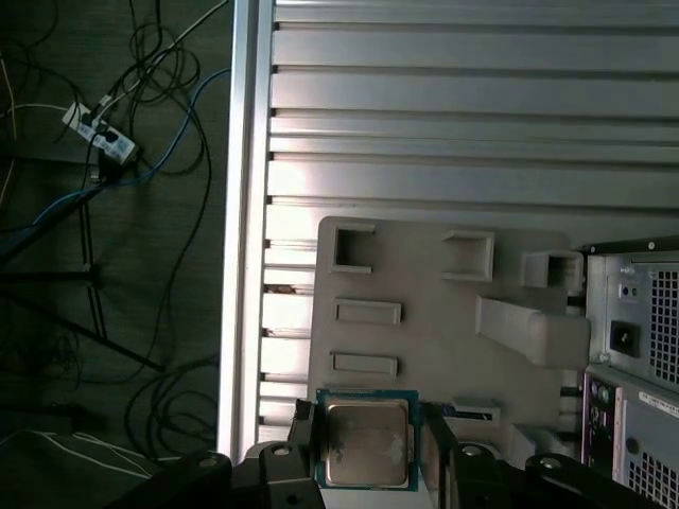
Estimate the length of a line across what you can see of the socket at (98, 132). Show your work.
Real span ≈ 23.8 cm
Edges: (68, 110), (133, 158)
Span in the image = √((133 − 68)² + (158 − 110)²) = 81 px
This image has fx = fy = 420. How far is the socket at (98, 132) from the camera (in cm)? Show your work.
Distance from the camera = focal length × real span / span in the image = 420 × 23.8 / 81 = 123.4 cm
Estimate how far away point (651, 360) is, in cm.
29.6
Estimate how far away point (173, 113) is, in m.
1.239
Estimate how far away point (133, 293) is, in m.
1.240
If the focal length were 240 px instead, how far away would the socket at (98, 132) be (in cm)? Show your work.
Distance from the camera = focal length × real span / span in the image = 240 × 23.8 / 81 = 70.5 cm
